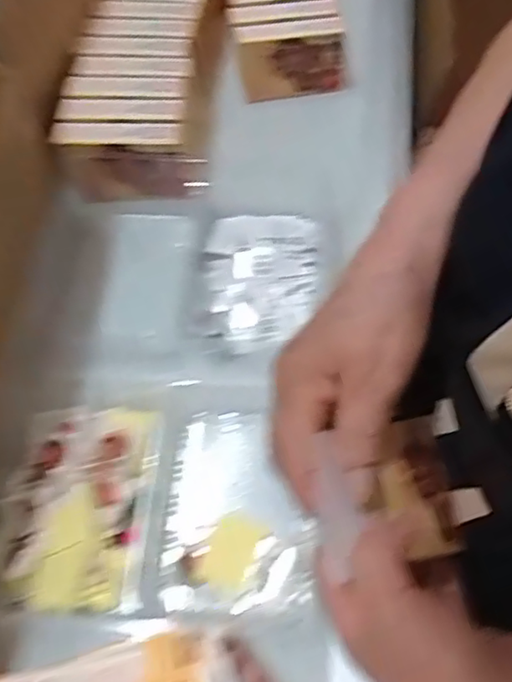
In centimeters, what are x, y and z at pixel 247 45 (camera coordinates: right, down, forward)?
(-0.7, -24.7, 49.7)

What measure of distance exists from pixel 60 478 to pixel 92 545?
49 mm

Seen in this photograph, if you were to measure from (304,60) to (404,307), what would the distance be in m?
0.33

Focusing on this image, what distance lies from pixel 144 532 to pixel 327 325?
188mm

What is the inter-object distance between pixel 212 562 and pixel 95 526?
73mm

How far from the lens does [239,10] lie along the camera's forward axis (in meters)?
0.51

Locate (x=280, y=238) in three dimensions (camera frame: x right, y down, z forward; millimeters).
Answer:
(20, -80, 472)

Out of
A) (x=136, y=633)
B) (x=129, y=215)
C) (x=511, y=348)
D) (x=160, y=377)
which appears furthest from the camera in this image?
(x=129, y=215)

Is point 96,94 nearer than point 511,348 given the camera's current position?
No

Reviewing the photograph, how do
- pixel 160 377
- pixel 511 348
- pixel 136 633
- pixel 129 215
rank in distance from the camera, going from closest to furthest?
pixel 511 348 < pixel 136 633 < pixel 160 377 < pixel 129 215

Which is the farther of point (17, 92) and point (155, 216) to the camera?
point (155, 216)

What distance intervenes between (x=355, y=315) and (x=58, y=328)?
0.26m

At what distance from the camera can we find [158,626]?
368mm

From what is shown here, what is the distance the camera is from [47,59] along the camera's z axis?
632 mm

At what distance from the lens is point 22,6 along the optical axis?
1.893ft

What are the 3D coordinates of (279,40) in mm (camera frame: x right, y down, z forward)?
(19, -253, 498)

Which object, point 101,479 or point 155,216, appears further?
point 155,216

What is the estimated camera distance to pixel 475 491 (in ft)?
1.05

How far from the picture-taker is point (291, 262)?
1.528 ft

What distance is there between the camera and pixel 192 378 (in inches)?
17.48

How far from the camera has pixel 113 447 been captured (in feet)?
1.35

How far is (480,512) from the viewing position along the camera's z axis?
12.46 inches

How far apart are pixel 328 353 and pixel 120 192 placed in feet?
0.95
